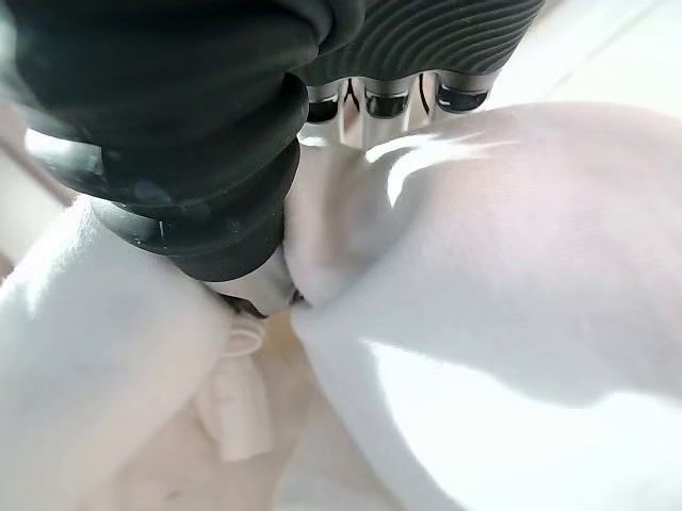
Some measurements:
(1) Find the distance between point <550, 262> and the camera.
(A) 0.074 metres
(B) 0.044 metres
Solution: (A)
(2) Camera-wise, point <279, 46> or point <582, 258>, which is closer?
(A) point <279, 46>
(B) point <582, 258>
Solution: (A)
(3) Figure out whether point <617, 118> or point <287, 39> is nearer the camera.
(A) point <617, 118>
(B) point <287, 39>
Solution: (B)
